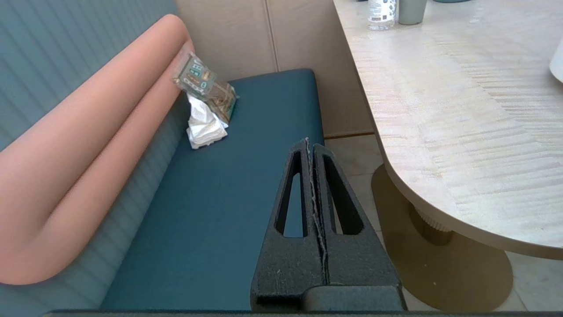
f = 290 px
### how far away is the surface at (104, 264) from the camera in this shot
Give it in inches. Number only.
27.5

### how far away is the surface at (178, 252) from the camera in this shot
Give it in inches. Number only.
29.2

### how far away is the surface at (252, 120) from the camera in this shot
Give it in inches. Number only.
46.6

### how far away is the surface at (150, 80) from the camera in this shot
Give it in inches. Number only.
35.8

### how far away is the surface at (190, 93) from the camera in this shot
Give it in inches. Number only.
43.2

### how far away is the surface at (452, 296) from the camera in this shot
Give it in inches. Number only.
37.9

